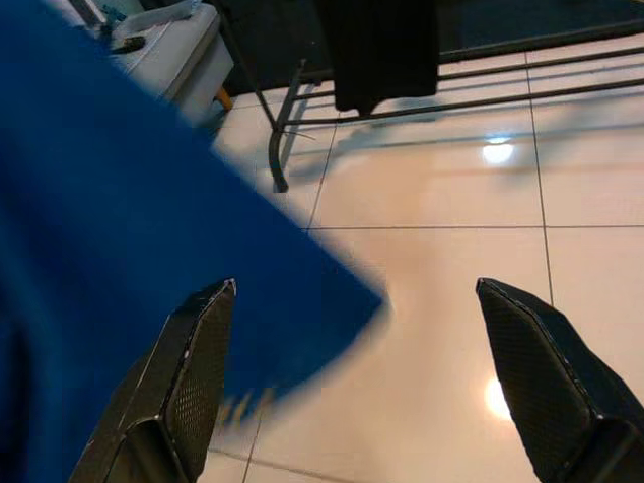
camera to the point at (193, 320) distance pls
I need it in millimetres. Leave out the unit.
87
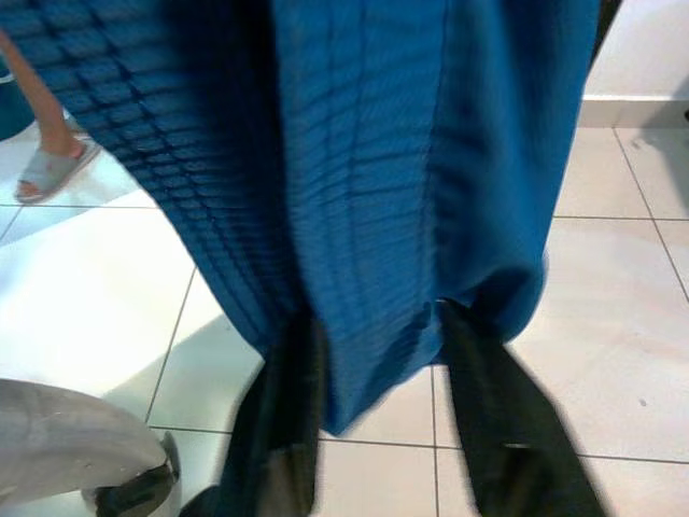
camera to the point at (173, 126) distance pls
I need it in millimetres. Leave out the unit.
70
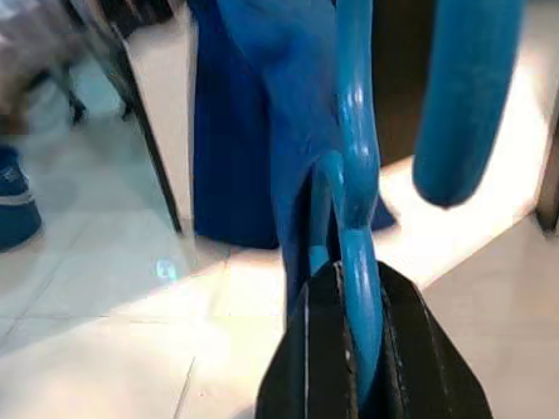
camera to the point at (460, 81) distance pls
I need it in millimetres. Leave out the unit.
61
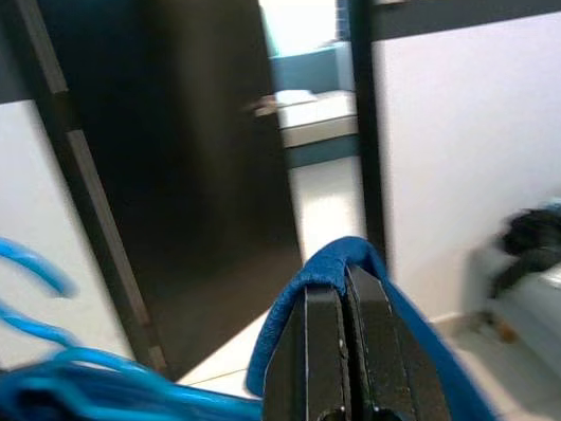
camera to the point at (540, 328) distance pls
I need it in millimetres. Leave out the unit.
982
